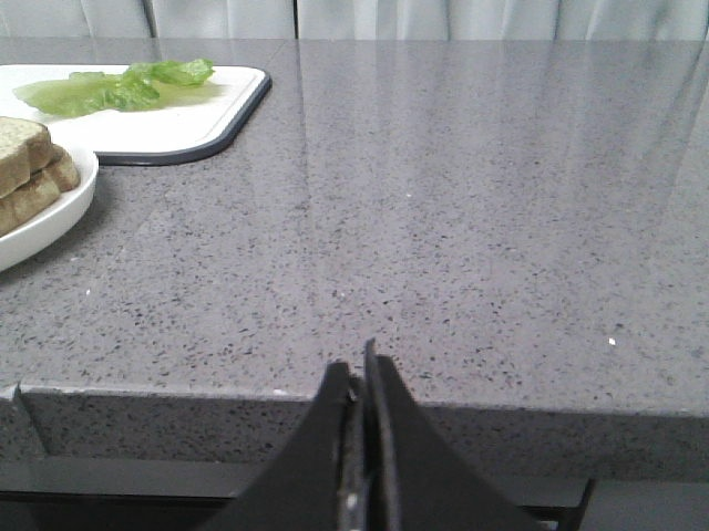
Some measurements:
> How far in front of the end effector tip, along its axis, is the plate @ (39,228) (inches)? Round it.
~6 inches
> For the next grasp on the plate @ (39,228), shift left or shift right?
left
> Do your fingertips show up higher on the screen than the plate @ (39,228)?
no
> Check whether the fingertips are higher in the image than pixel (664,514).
yes
